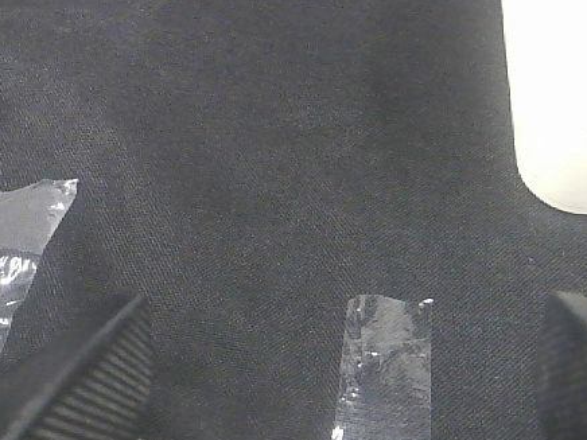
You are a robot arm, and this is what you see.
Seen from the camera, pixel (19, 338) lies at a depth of 36.2 centimeters.
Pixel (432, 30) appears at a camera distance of 44.4 centimeters.
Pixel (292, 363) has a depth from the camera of 34.4 centimeters.
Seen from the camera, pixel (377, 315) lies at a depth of 35.1 centimeters.
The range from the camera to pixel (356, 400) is 33.2 centimeters.
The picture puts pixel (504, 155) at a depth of 39.2 centimeters.
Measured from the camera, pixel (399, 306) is 35.2 centimeters away.
